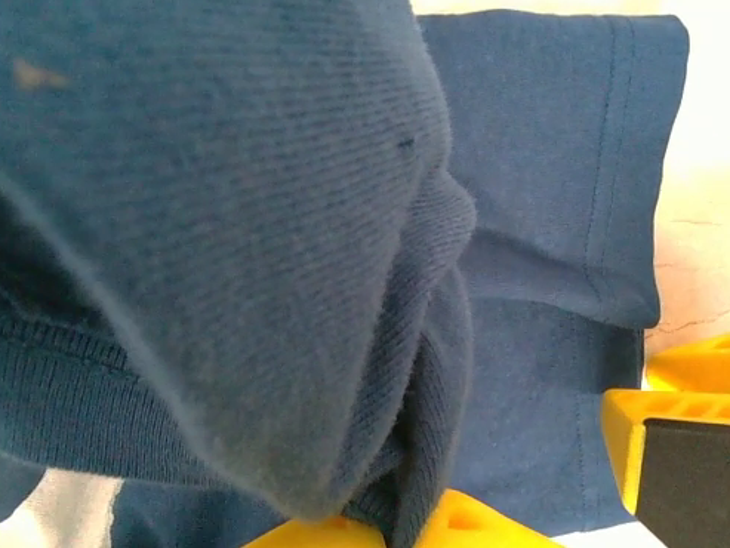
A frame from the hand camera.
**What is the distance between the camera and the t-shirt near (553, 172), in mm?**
186

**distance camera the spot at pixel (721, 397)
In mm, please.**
165

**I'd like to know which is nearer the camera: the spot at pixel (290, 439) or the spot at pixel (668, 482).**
spot at pixel (290, 439)

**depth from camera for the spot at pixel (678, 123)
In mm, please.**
201

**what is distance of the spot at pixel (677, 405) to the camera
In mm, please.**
171

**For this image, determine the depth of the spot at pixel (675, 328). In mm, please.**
222

